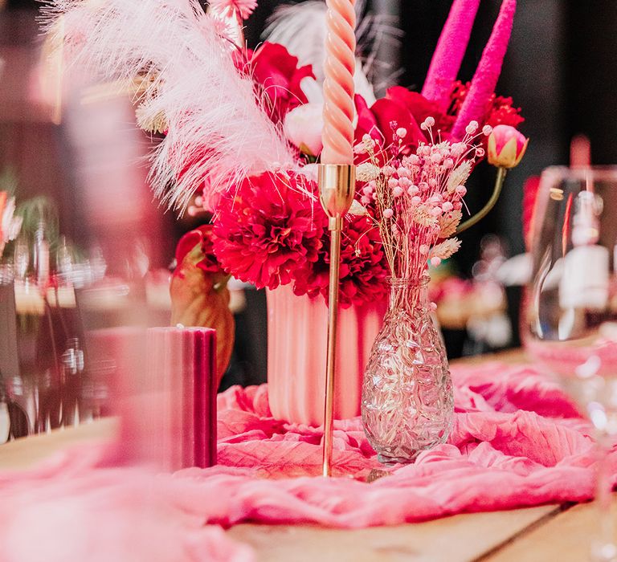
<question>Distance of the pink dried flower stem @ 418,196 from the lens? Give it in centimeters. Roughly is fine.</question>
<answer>74 centimeters</answer>
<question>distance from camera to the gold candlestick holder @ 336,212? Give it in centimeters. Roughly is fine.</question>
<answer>71 centimeters</answer>
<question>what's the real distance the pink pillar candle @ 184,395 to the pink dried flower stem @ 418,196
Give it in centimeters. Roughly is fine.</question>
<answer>20 centimeters</answer>
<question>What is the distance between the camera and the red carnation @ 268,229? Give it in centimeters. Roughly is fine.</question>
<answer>77 centimeters</answer>
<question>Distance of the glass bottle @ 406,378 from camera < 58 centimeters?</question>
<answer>no</answer>
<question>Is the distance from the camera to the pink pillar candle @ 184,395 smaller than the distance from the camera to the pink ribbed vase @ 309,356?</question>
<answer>yes</answer>
